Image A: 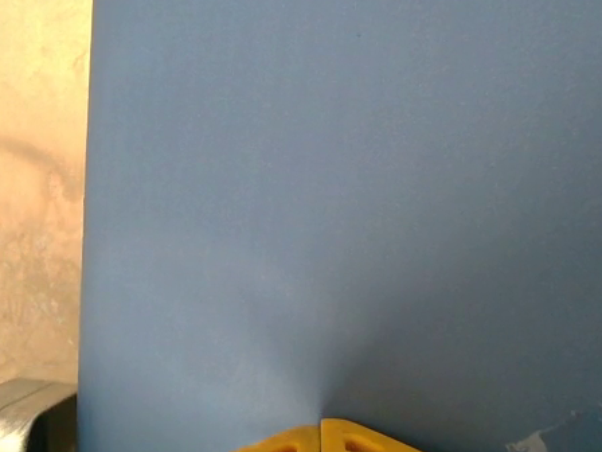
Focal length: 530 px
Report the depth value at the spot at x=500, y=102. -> 71 mm
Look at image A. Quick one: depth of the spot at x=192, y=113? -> 97 mm
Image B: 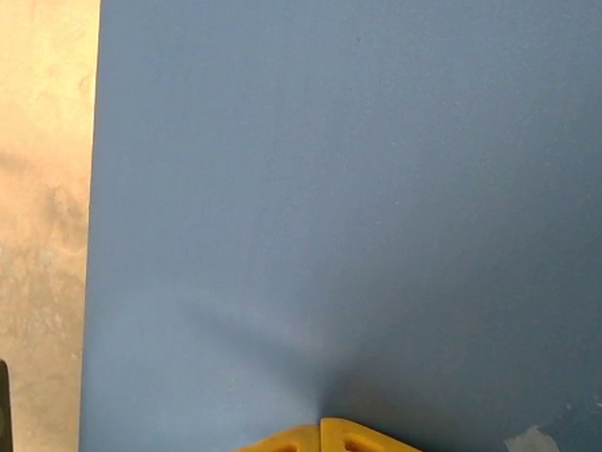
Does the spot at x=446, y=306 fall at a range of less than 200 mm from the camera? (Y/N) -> Y
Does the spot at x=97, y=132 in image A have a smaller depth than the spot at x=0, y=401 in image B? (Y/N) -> Y
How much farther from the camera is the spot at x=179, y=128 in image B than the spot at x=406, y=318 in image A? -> 22 mm
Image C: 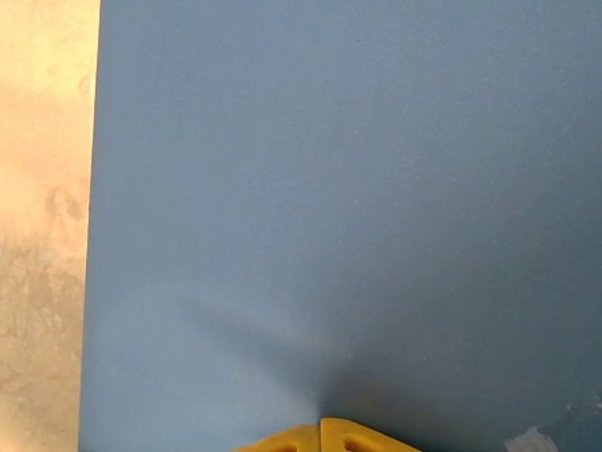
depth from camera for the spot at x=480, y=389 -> 71 mm
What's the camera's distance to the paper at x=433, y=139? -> 70 mm
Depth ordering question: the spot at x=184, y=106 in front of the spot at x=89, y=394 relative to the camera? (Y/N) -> Y
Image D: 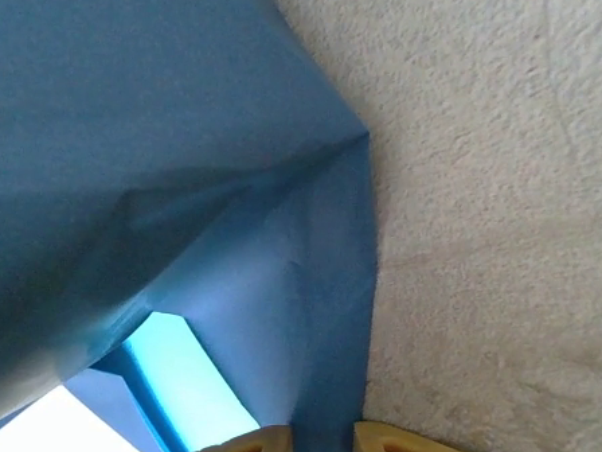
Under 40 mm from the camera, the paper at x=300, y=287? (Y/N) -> N
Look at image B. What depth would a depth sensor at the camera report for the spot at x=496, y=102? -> 69 mm
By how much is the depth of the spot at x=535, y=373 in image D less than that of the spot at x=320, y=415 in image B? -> 27 mm
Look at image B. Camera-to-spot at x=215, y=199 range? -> 99 mm
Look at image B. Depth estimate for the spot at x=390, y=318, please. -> 81 mm
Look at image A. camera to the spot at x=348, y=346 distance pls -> 85 mm
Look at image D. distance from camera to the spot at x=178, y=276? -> 88 mm
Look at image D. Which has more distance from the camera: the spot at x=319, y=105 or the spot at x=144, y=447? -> The spot at x=144, y=447
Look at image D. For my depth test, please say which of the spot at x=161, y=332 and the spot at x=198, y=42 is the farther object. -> The spot at x=161, y=332
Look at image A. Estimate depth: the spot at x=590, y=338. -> 67 mm
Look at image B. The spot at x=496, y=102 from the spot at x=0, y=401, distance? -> 185 mm
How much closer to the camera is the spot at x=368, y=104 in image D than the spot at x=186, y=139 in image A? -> 35 mm
